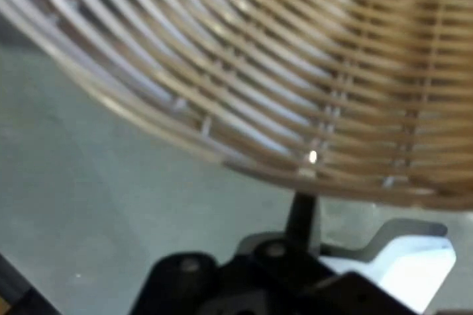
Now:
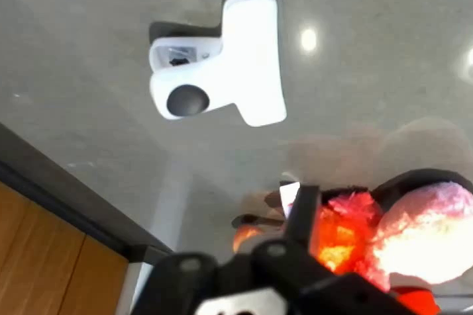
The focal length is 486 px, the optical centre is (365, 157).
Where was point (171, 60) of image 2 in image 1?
hidden
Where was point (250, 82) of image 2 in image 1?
out of view
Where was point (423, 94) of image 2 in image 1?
out of view
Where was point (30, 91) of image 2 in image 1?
[98, 275]
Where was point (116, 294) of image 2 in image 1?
out of view
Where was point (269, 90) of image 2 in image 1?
out of view
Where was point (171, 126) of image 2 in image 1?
out of view
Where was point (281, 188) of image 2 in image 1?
out of view
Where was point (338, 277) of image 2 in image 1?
on the gripper
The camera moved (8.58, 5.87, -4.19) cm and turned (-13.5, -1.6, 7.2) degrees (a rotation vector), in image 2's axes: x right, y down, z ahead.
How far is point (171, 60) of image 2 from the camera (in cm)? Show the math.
Same point in image 1: hidden, so can't triangulate
Estimated depth ~ 26.6 cm
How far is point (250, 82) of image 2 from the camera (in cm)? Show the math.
Same point in image 1: out of view, so can't triangulate
Estimated depth ~ 26.4 cm
